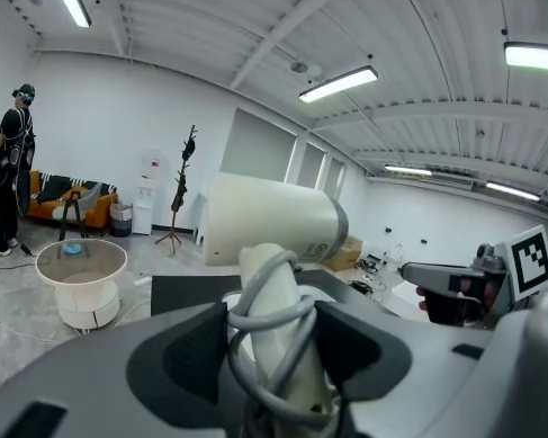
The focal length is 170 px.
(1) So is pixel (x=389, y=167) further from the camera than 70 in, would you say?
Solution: Yes
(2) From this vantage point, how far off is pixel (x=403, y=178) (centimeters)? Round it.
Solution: Approximately 429 cm.
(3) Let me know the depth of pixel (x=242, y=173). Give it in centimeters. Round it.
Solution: Close to 313 cm.
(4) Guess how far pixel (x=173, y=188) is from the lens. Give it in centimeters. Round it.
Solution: The depth is 247 cm.
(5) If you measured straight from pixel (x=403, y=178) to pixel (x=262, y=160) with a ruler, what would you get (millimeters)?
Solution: It's about 4159 mm.
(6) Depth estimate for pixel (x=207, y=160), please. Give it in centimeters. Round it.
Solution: The camera is 266 cm from pixel (x=207, y=160).
